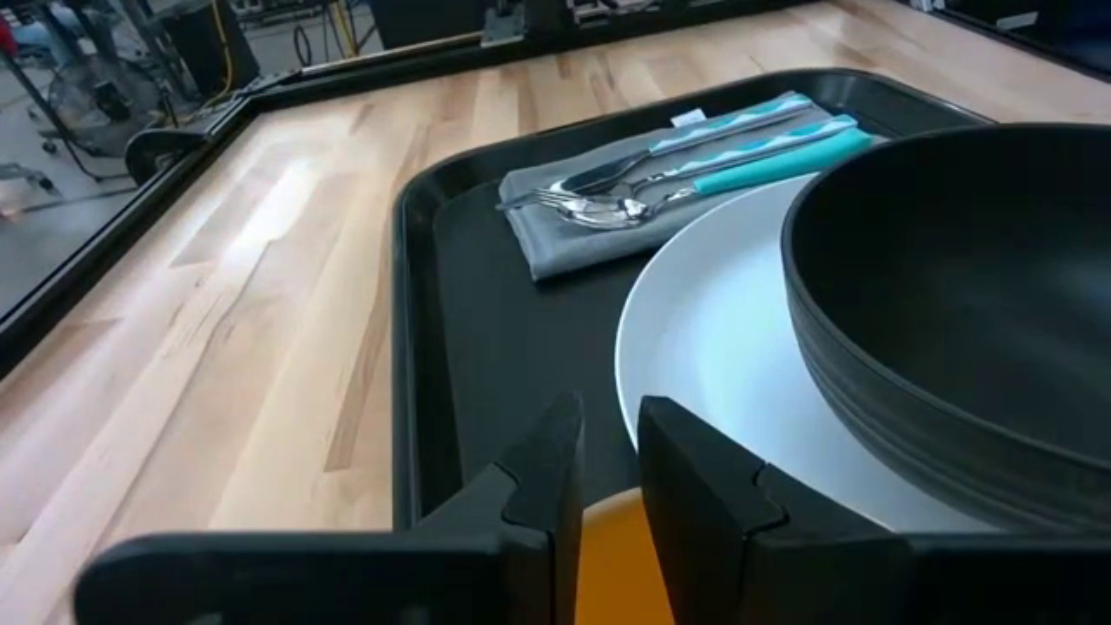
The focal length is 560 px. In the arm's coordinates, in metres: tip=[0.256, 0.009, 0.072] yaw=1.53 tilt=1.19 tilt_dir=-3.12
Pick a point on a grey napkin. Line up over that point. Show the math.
Grey napkin: at (565, 249)
Spot straight below the gripper: (642, 583)
Error right in the picture ≈ -0.019 m
Error up in the picture ≈ 0.152 m
Picture right, in the arm's axes = (cos(yaw), sin(yaw)) = (cos(1.53), sin(1.53)) = (0.041, 0.999)
Picture up, in the arm's axes = (-sin(yaw), cos(yaw)) = (-0.999, 0.041)
Move = error right × picture right + error up × picture up = -0.019 × (0.041, 0.999) + 0.152 × (-0.999, 0.041) = (-0.153, -0.013) m
Goal = tip + move = (0.256, 0.009) + (-0.153, -0.013) = (0.103, -0.004) m
Length of the move = √((-0.153)² + (-0.013)²) = 0.154 m
Lined up before the move (within 0.02 m)? 0.154 ≥ 0.02, so no
